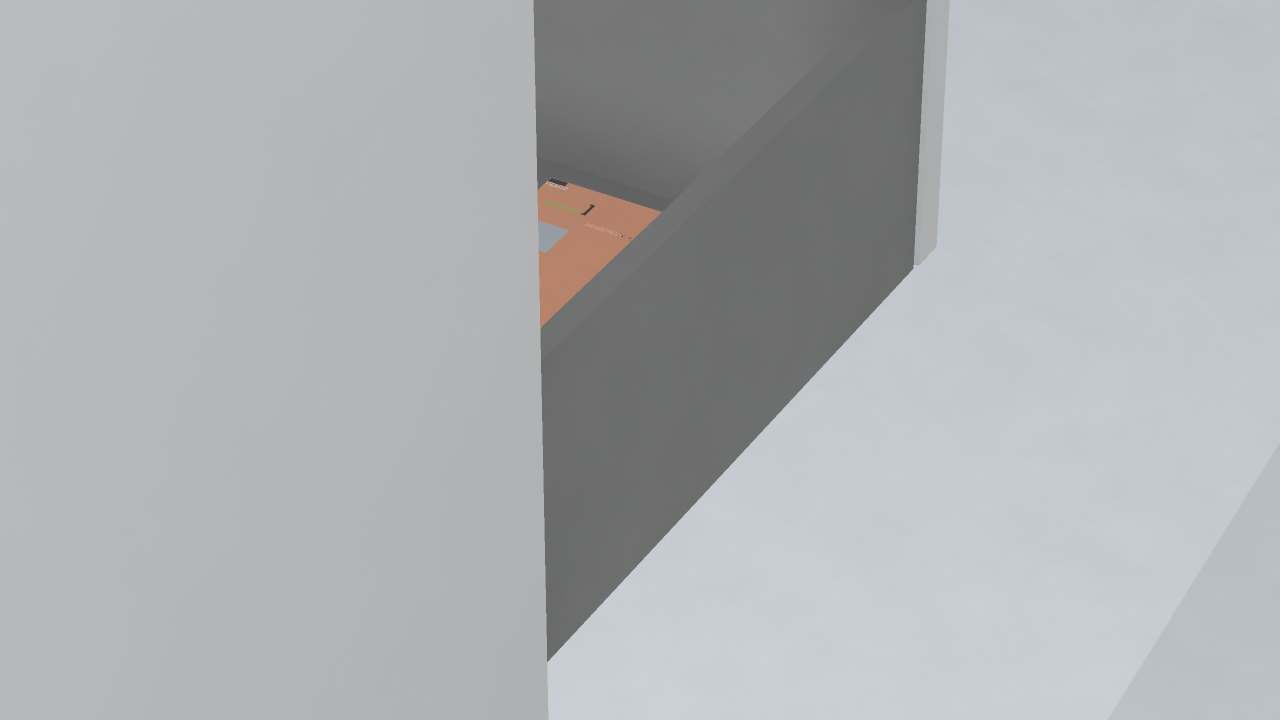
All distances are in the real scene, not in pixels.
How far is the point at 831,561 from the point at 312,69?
2182mm

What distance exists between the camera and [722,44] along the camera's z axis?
46.18 inches

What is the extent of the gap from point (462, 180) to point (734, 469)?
2.189m

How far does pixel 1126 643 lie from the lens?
2881mm

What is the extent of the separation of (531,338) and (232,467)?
0.130 meters

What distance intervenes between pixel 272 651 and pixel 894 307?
2.402 meters

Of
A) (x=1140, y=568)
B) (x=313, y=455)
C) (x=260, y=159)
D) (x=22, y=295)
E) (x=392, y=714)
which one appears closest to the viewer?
(x=22, y=295)

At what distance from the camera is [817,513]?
3.012 meters

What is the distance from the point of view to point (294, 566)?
0.862 m

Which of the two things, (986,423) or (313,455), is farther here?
(986,423)

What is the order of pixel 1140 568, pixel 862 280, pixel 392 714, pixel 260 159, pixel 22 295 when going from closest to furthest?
pixel 22 295
pixel 260 159
pixel 392 714
pixel 862 280
pixel 1140 568

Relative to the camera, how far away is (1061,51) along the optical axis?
359.1cm

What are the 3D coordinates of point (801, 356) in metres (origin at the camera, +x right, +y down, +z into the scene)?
(0.049, -0.001, 1.131)

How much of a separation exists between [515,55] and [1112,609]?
2.087 meters

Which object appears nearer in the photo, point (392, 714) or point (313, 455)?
point (313, 455)

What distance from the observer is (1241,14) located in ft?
11.965

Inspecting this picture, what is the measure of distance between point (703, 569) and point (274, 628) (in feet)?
6.886

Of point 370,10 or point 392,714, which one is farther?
point 392,714

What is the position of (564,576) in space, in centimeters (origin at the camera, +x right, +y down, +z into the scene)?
(-2.1, 5.9, 102.8)

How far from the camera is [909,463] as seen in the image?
306.6 cm

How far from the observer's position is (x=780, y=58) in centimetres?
116.4

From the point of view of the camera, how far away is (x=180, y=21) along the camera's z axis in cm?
75.3

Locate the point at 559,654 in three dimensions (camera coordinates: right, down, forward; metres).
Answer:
(-0.061, 0.225, 2.872)
